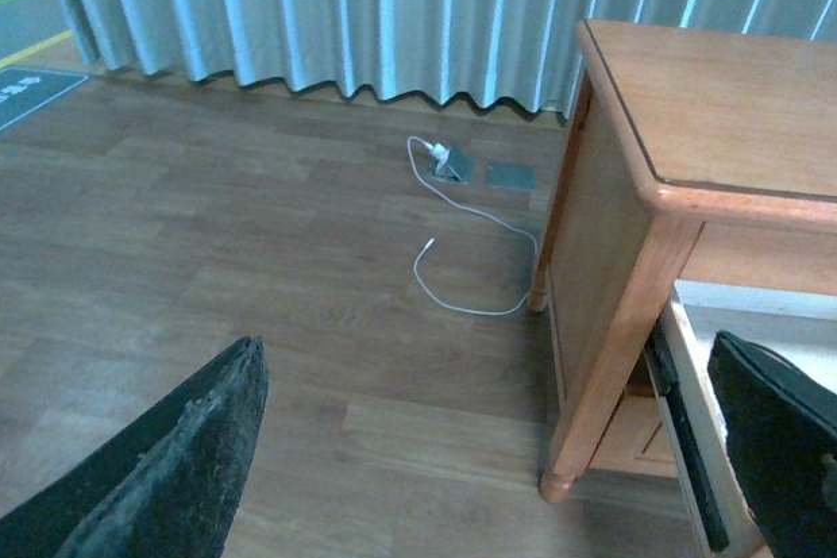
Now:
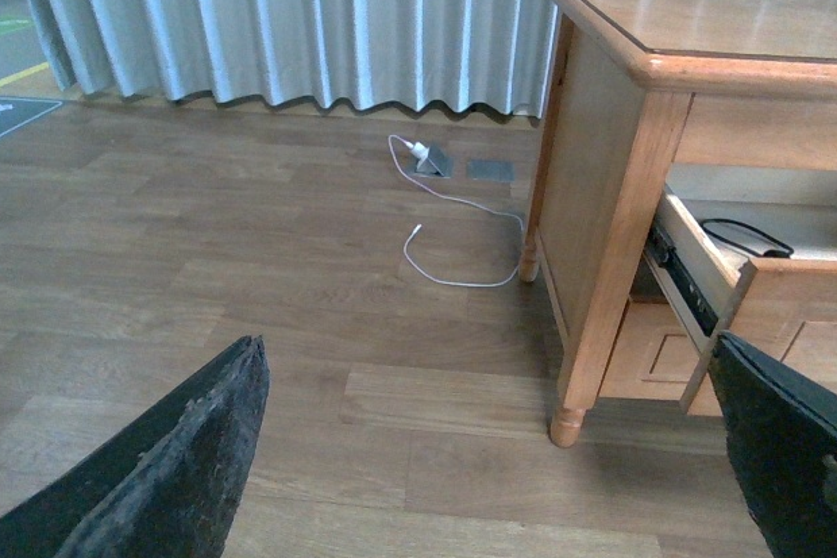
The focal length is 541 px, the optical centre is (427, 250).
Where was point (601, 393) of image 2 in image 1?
[592, 465]
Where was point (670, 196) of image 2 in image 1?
[674, 304]
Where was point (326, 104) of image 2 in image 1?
[348, 93]
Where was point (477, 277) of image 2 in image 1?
[485, 303]
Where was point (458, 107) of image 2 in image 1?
[483, 102]
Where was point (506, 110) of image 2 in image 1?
[534, 107]
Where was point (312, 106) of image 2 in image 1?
[335, 91]
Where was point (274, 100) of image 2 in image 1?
[296, 86]
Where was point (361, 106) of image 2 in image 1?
[384, 95]
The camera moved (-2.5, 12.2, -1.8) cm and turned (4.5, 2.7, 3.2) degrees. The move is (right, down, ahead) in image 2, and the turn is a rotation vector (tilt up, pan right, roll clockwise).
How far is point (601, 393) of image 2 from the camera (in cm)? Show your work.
Same point in image 1: (592, 465)
Lens distortion: small
Without the rotation = (592, 465) rotated by (-4.5, -2.7, -3.2) degrees = (583, 503)
Disparity in y = 503 − 393 = 110 px
Pixels from centre = 503 − 250 = 253 px
Depth = (focal length × move down − pixels from centre × move ahead) ÷ disparity = (541 × 12.2 − 253 × (-1.8)) ÷ 110 = (6600.2 − (-455.4)) ÷ 110 = 7055.6 ÷ 110 = 64.1 cm
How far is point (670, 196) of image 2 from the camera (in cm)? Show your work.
Same point in image 1: (674, 304)
Lens distortion: small
Without the rotation = (674, 304) rotated by (-4.5, -2.7, -3.2) degrees = (650, 333)
Disparity in y = 333 − 196 = 137 px
Pixels from centre = 333 − 250 = 83 px
Depth = (focal length × move down − pixels from centre × move ahead) ÷ disparity = (541 × 12.2 − 83 × (-1.8)) ÷ 137 = (6600.2 − (-149.4)) ÷ 137 = 6749.6 ÷ 137 = 49.3 cm
